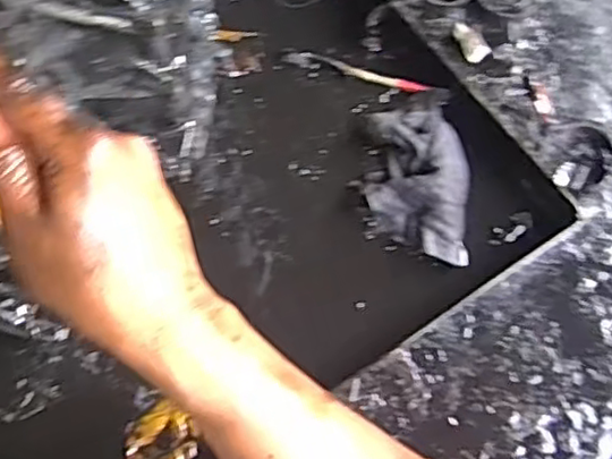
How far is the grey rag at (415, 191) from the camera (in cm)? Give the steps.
Endpoints: (432, 93), (430, 259)
Physical span ≈ 16.1 cm
Span in pixels = √((432 - 430)² + (259 - 93)²) = 166 px
Focal length ≈ 730 px
Distance = focal length · physical span / span in pixels = 730 · 16.1 / 166 = 70.8 cm
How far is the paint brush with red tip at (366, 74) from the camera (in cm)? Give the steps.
Endpoints: (286, 54), (430, 93)
Physical span ≈ 15.8 cm
Span in pixels = √((430 - 286)² + (93 - 54)²) = 149 px
Distance = focal length · physical span / span in pixels = 730 · 15.8 / 149 = 77.4 cm
